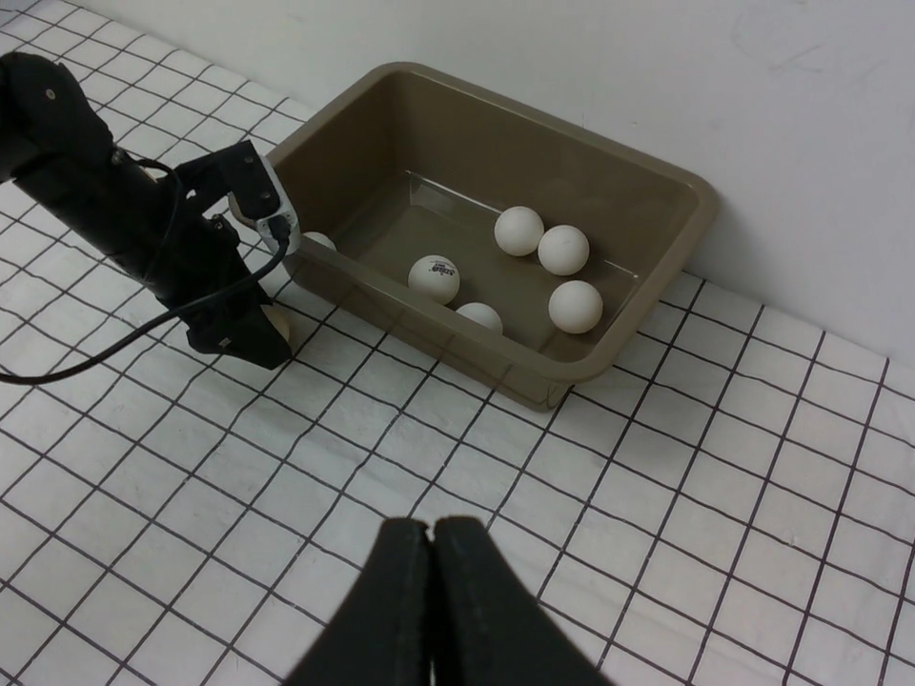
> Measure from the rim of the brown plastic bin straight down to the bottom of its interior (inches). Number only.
3.8
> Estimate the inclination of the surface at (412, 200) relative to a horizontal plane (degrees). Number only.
1
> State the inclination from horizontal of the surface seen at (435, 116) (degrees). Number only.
86
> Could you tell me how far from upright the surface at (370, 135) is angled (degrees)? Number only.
10
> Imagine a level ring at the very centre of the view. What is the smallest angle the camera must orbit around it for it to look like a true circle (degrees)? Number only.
41
